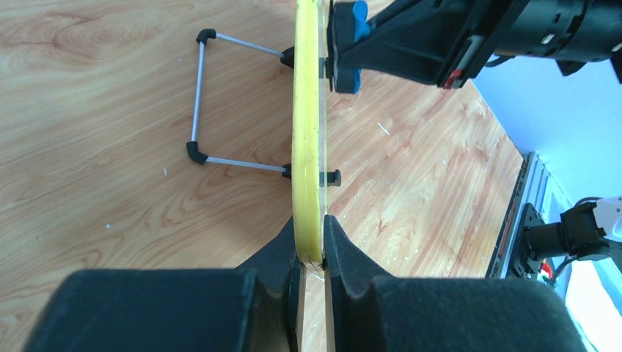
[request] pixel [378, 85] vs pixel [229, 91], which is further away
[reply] pixel [378, 85]
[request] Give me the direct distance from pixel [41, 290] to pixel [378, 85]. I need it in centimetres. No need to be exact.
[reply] 48
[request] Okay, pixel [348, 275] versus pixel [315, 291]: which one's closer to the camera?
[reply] pixel [348, 275]
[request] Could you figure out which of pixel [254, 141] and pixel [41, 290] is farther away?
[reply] pixel [254, 141]
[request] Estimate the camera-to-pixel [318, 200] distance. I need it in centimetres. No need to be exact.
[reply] 9
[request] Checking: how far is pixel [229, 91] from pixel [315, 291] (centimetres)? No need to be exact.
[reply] 24
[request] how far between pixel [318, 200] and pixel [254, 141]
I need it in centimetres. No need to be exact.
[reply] 28
